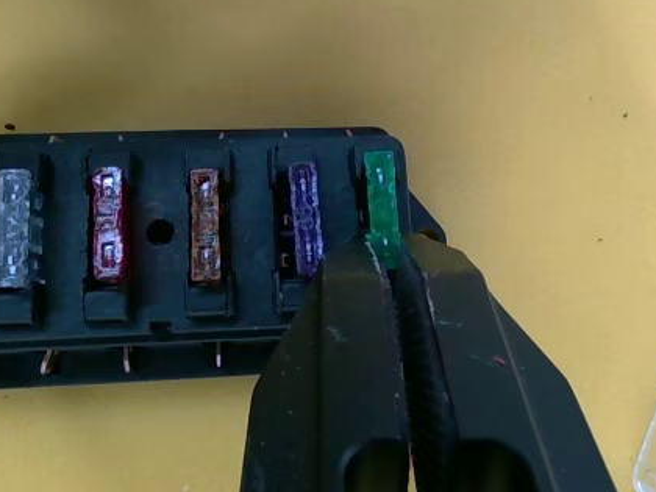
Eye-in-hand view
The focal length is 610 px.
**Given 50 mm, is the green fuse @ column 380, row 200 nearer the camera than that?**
no

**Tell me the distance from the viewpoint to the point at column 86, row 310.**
102 mm

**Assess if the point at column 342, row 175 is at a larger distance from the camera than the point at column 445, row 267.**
yes

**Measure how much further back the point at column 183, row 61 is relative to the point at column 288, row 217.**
29 mm

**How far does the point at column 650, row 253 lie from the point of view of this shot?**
138 mm

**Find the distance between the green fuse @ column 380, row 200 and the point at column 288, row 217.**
17 mm

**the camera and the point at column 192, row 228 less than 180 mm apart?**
yes

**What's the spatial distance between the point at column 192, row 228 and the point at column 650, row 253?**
101 mm

